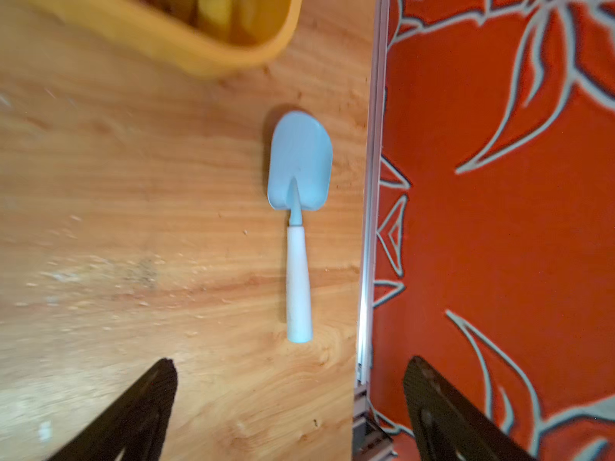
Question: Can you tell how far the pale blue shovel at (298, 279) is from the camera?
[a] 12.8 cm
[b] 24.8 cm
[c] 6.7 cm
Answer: [b] 24.8 cm

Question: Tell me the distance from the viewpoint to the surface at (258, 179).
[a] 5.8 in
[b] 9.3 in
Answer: [b] 9.3 in

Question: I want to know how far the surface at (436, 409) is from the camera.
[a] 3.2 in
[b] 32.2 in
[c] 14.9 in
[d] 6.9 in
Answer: [a] 3.2 in

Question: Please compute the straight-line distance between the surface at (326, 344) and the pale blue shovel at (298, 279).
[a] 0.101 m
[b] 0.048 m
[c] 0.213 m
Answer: [a] 0.101 m

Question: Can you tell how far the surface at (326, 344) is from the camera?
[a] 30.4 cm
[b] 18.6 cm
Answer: [a] 30.4 cm

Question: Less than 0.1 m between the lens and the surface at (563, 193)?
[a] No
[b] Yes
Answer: [a] No

